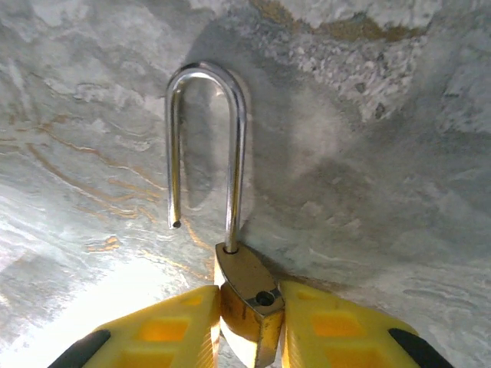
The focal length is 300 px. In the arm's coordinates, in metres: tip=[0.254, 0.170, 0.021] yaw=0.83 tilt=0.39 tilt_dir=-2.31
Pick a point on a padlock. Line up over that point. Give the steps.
Padlock: at (246, 296)
Going straight down, the gripper lands at: (249, 297)
Error right in the picture ≈ 0.002 m
Error up in the picture ≈ 0.008 m
Picture right, in the arm's axes = (cos(yaw), sin(yaw)) = (cos(0.83), sin(0.83)) = (0.675, 0.738)
Picture up, in the arm's axes = (-sin(yaw), cos(yaw)) = (-0.738, 0.675)
Move = error right · picture right + error up · picture up = 0.002 · (0.675, 0.738) + 0.008 · (-0.738, 0.675) = (-0.005, 0.007) m
Goal = tip + move = (0.254, 0.170) + (-0.005, 0.007) = (0.249, 0.177) m
Length of the move = √((-0.005)² + 0.007²) = 0.009 m
Already lined up (within 0.02 m)? 0.009 < 0.02, so yes
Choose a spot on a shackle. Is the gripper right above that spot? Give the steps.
Shackle: at (207, 146)
Going straight down, the gripper lands at: (249, 297)
Error right in the picture ≈ -0.016 m
Error up in the picture ≈ 0.045 m
Picture right, in the arm's axes = (cos(yaw), sin(yaw)) = (cos(0.83), sin(0.83)) = (0.675, 0.738)
Picture up, in the arm's axes = (-sin(yaw), cos(yaw)) = (-0.738, 0.675)
Move = error right · picture right + error up · picture up = -0.016 · (0.675, 0.738) + 0.045 · (-0.738, 0.675) = (-0.044, 0.019) m
Goal = tip + move = (0.254, 0.170) + (-0.044, 0.019) = (0.210, 0.189) m
Length of the move = √((-0.044)² + 0.019²) = 0.048 m
Lined up (within 0.02 m)? 0.048 ≥ 0.02, so no
